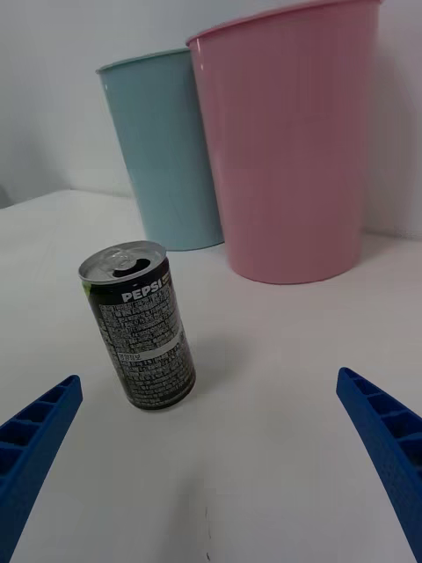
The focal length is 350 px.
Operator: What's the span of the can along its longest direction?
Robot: 112 mm
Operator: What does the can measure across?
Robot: 49 mm
